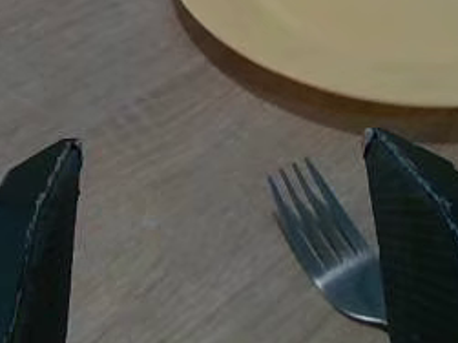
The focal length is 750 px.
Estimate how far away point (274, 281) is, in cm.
23.1
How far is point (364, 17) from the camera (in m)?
0.317
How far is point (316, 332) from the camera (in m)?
0.219
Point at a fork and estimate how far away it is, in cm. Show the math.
Location: (325, 241)
Edges: (303, 269), (359, 230)
Size in pixels = √((359 - 303)² + (269 - 230)²) = 68 px
Real size ≈ 2.2 cm
Distance from the camera = focal length · real size / size in pixels = 750 · 2.2 / 68 = 24.3 cm
